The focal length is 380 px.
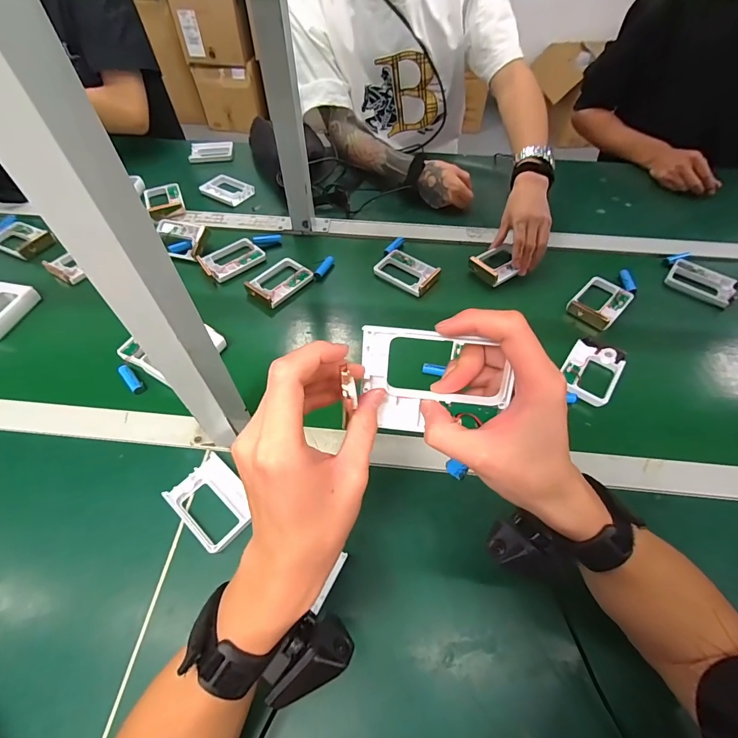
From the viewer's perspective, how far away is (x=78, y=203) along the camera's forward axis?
203mm

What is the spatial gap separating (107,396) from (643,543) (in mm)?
808

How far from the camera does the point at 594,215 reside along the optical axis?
799 mm

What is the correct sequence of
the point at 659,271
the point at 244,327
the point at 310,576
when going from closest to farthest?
the point at 310,576
the point at 244,327
the point at 659,271

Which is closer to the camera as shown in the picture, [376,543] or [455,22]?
[376,543]

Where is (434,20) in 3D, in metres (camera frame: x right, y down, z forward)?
(0.129, -0.696, 0.768)

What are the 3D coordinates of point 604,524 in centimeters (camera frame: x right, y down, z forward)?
(15.0, 9.9, 24.1)

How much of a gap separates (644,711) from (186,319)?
1.555ft

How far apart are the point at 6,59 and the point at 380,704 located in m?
0.489

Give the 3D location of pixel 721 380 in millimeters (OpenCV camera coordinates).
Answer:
(559, 19, 604)

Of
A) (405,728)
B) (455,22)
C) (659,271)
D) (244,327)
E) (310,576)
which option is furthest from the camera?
(455,22)

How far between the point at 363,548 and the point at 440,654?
117 mm

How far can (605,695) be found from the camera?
0.307 m

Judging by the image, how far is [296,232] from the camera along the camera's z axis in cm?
73.3

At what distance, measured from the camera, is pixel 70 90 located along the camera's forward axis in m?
0.185

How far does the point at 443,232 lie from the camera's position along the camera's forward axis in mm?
727

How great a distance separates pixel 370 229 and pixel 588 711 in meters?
0.716

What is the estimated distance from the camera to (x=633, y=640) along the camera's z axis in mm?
306

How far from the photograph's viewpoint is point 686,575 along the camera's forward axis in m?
0.280

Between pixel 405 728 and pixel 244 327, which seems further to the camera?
pixel 244 327

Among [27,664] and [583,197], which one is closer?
[27,664]

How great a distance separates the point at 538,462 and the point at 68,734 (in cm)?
46.9

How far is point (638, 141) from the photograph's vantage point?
877 millimetres
